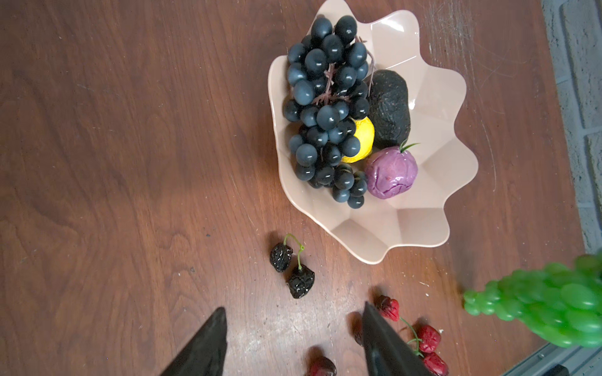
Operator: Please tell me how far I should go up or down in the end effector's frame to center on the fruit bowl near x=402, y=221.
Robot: down 4.7 centimetres
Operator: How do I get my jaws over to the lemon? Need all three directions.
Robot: right 7.3 centimetres, up 4.8 centimetres, forward 16.1 centimetres
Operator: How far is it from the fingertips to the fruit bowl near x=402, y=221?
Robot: 19.5 centimetres
